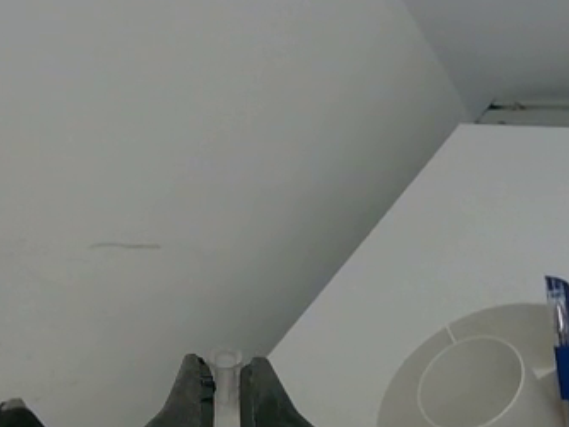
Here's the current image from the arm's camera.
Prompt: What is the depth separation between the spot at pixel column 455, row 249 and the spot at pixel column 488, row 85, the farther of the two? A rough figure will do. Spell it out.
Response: Eight inches

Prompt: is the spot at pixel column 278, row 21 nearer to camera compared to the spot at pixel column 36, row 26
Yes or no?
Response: No

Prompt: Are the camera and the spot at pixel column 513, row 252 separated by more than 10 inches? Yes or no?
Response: Yes

